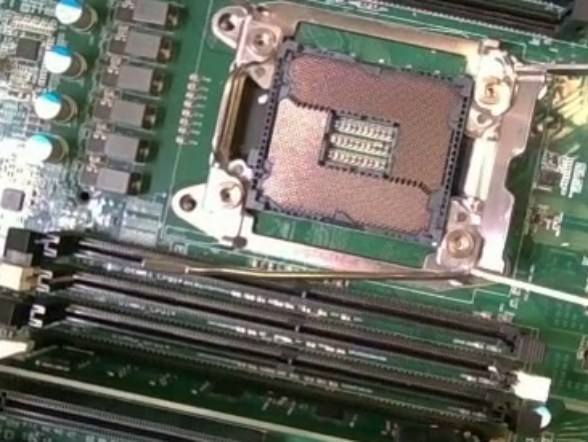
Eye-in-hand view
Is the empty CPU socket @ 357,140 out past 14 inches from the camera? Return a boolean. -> false
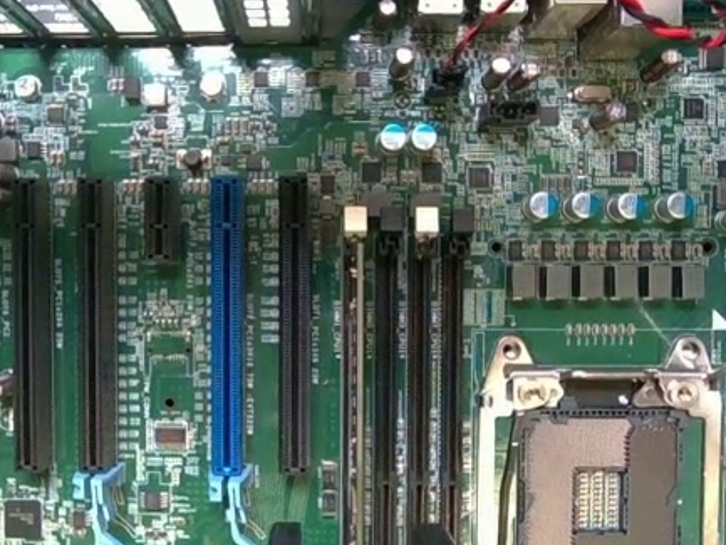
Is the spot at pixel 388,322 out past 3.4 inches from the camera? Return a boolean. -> true
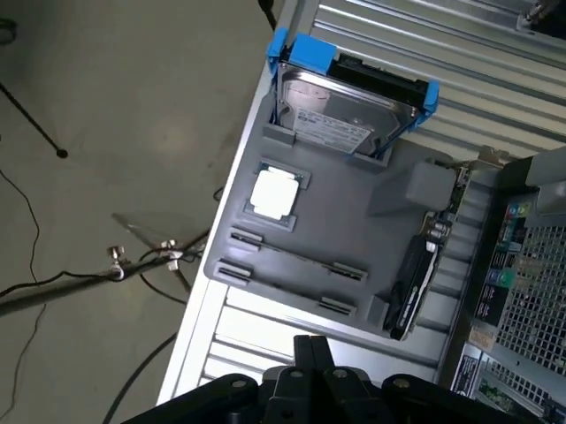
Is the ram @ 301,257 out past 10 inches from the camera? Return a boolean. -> true
